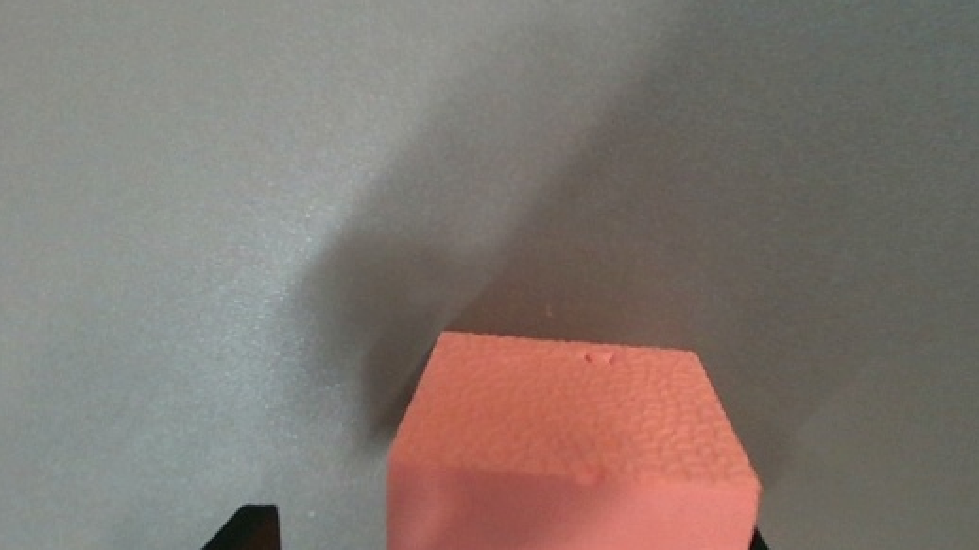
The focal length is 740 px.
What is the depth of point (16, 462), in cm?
18.5
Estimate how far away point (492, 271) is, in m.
0.168
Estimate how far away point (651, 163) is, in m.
0.161
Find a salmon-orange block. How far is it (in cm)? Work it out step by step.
Position in the image: (577, 486)
Endpoints: (391, 524), (754, 531)
Span in pixels = √((754 − 391)² + (531 − 524)²) = 363 px
True span ≈ 5.8 cm
Distance from the camera = focal length × true span / span in pixels = 740 × 5.8 / 363 = 11.8 cm
